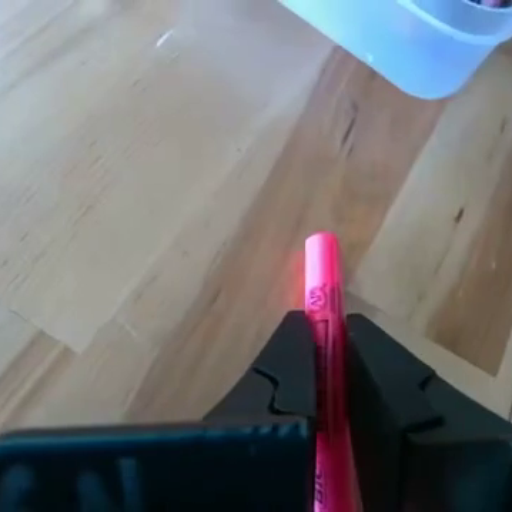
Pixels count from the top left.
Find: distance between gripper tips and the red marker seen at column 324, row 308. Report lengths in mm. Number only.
19
